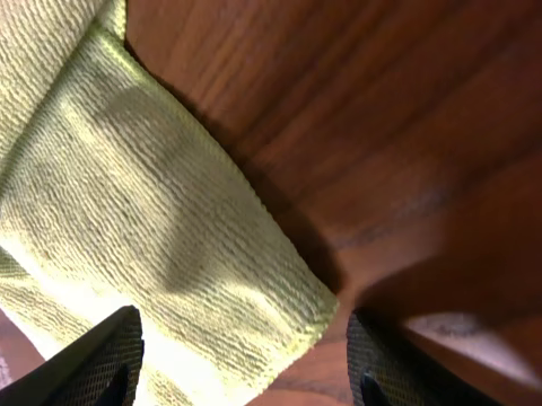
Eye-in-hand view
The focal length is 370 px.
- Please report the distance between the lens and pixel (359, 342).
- Depth: 88mm.
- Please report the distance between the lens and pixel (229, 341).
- Depth: 111mm.
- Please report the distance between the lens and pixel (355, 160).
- Depth: 85mm.
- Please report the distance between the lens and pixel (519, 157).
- Depth: 65mm.
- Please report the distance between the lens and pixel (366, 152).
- Depth: 83mm.
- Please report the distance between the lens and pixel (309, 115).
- Depth: 89mm.
